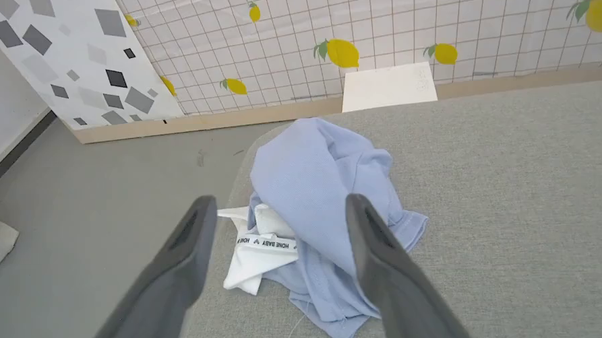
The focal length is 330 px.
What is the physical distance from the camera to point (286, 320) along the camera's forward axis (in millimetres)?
287

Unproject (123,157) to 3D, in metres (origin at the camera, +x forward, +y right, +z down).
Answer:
(1.194, -0.678, -0.046)

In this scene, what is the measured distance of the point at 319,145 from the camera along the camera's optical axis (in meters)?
0.276

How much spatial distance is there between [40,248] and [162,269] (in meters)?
1.216

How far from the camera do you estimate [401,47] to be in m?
0.888

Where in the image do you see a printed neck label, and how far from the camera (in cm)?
(257, 248), 30.0 cm

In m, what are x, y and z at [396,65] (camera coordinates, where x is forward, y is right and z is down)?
(0.925, 0.256, -0.280)

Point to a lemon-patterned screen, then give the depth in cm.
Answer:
[376,11], 82.9 cm

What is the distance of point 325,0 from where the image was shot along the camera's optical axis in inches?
32.26

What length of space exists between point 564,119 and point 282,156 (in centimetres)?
30.9

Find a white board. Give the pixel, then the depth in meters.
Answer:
(389, 87), 0.865 meters

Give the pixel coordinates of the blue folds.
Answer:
(309, 174)

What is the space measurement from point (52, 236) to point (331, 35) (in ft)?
3.459

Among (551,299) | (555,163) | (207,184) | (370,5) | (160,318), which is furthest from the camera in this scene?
(207,184)

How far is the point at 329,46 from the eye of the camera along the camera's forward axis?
0.905 m

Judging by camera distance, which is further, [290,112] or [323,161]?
[290,112]

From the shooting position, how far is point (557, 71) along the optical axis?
89.0 cm

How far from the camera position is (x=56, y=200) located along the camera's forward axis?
3.625 ft

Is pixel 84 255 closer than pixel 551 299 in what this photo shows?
No

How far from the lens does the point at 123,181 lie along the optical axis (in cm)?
108.8

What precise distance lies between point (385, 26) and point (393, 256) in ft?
2.883
